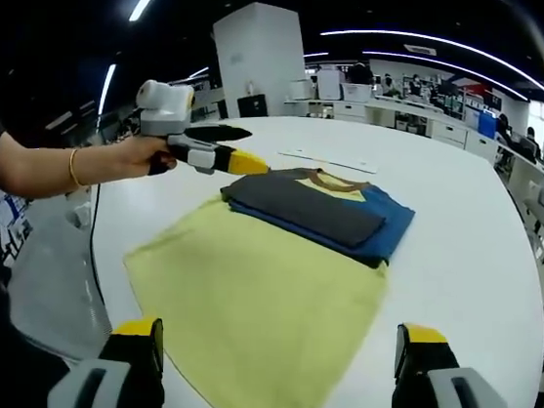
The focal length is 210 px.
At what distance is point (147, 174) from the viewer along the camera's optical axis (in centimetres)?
25.3

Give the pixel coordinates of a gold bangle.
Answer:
(71, 170)

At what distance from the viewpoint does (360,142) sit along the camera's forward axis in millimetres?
634

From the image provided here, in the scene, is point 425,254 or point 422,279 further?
point 425,254

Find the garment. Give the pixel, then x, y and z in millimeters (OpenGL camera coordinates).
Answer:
(319, 212), at (75, -12, -316)

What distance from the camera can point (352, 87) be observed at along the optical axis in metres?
1.963

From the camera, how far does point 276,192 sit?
380 mm

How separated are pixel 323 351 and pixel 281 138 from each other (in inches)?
28.76

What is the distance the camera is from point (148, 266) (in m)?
0.279

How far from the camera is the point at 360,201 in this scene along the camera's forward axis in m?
0.342

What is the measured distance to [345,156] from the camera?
537 millimetres

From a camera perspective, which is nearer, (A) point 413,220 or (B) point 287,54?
(A) point 413,220

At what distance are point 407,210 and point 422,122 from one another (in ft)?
15.136

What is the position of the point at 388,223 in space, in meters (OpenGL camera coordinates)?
(0.179, -0.025, -0.281)

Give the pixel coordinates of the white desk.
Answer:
(461, 241)

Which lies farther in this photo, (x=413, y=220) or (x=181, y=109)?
(x=413, y=220)

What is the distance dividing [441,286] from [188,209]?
0.456 metres

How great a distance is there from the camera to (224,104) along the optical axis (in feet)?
11.029

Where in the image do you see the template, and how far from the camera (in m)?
(246, 314), 0.197 m

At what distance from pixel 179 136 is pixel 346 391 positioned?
330mm

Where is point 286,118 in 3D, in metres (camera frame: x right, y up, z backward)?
(0.082, 0.500, -1.127)
